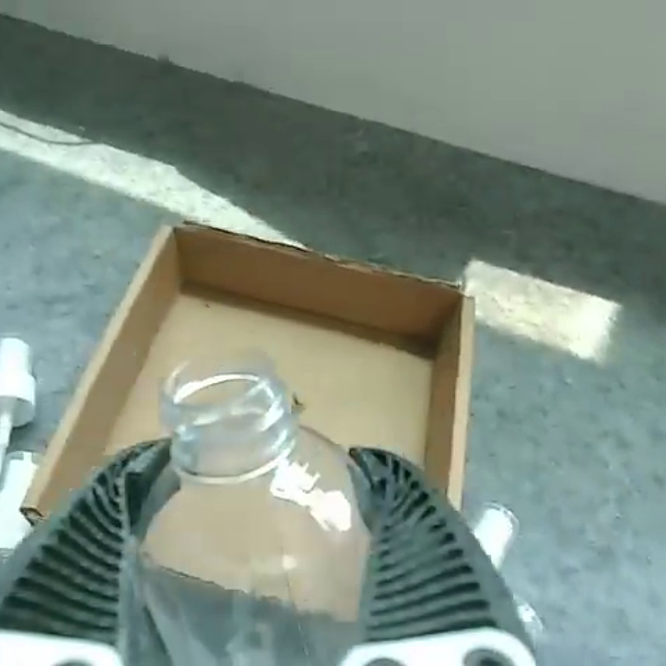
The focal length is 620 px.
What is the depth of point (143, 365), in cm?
30.3
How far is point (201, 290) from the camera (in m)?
0.33
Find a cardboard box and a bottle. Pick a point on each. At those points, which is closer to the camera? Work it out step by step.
Cardboard box: pixel (369, 343), depth ≈ 32.3 cm
Bottle: pixel (251, 555), depth ≈ 9.6 cm
Depths: 9.6 < 32.3
Closer to the camera: bottle
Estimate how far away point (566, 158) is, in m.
0.41
